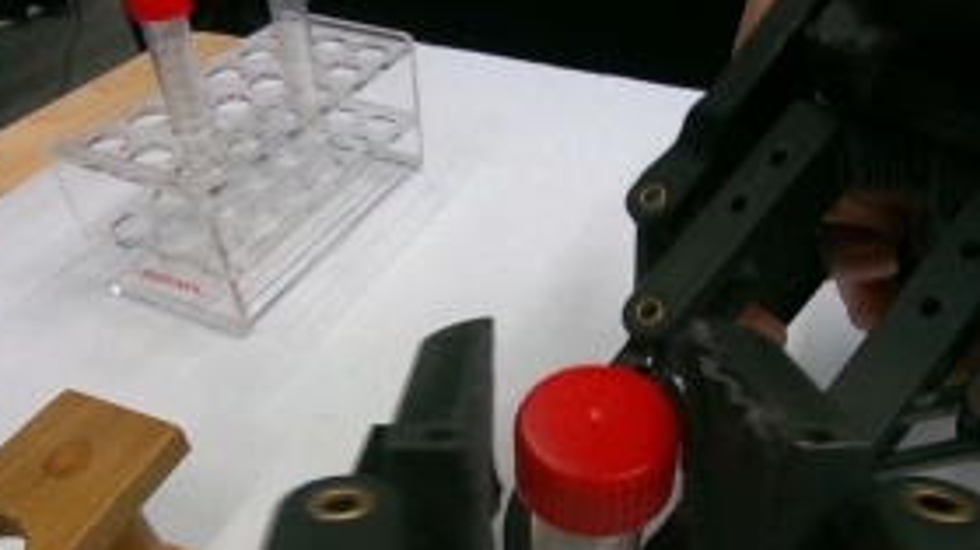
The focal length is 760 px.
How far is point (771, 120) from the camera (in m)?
0.14
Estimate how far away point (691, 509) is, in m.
0.10
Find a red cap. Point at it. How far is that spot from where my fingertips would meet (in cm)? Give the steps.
Where the fingertips would meet: at (586, 408), depth ~ 11.4 cm
Red cap: at (593, 450), depth ~ 9.5 cm
Ahead = object depth - fingertip depth = 9.5 - 11.4 = -1.9 cm
Right of the fingertips ~ -0.1 cm
Down from the fingertips ~ 0.4 cm
Distance = sqrt(ahead**2 + right**2 + down**2) = sqrt((-1.9)**2 + (-0.1)**2 + 0.4**2) = 1.9 cm
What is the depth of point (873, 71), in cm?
12.4
